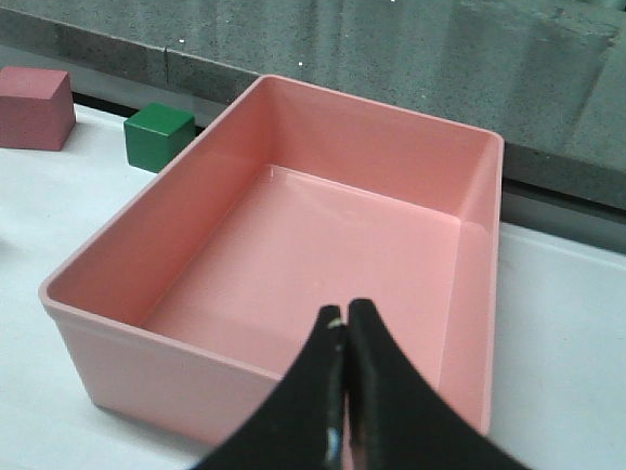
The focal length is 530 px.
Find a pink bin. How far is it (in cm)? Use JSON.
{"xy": [318, 196], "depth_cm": 53.7}
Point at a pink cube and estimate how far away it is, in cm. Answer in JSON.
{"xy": [37, 109], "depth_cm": 51.1}
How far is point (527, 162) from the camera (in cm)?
51.1
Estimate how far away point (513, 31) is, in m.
0.790
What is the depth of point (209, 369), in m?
0.268
